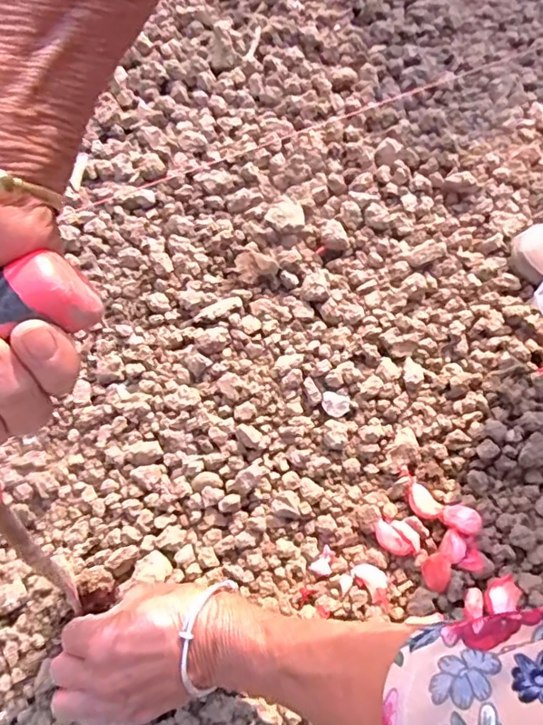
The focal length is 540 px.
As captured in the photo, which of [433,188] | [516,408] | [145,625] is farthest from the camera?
[433,188]

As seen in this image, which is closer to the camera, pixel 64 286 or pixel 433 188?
pixel 64 286

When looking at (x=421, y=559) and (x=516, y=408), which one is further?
(x=516, y=408)

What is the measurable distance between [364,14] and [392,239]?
1.103ft

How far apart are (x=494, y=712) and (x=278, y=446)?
0.269 m

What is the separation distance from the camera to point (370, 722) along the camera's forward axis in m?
0.236

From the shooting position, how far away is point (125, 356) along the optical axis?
475mm

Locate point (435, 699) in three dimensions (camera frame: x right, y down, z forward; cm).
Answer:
(6.4, 13.1, 21.1)

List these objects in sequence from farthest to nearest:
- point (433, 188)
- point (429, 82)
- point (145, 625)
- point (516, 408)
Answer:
1. point (429, 82)
2. point (433, 188)
3. point (516, 408)
4. point (145, 625)

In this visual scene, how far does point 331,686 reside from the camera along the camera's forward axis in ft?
0.848

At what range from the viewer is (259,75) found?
62.4 cm

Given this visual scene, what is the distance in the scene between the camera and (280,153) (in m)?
0.574

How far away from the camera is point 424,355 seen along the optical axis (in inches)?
18.94

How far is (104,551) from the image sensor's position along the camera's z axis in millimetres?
416

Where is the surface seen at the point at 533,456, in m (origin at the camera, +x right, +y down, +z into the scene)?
(0.209, 0.075, 0.433)

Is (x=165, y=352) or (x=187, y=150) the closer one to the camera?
(x=165, y=352)

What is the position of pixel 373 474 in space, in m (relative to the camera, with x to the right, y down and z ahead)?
(0.083, 0.092, 0.444)

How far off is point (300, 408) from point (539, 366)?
216 millimetres

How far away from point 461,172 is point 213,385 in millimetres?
344

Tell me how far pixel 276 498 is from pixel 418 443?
125mm

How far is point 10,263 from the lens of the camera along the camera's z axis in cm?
17.1

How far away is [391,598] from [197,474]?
17.3 cm

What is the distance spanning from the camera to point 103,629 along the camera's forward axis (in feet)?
1.062
